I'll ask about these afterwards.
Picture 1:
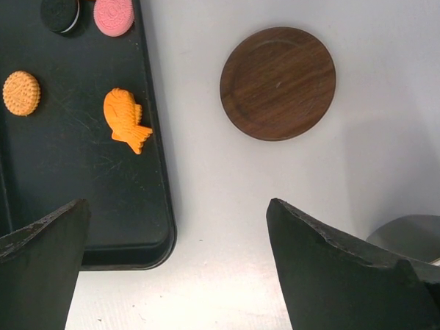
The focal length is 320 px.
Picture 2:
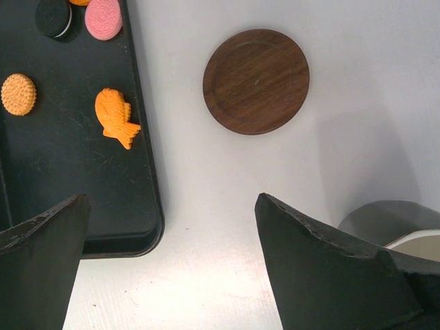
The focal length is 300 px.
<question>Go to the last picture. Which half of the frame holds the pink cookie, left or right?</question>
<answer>left</answer>
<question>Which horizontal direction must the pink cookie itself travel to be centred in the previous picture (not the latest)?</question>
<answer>right</answer>
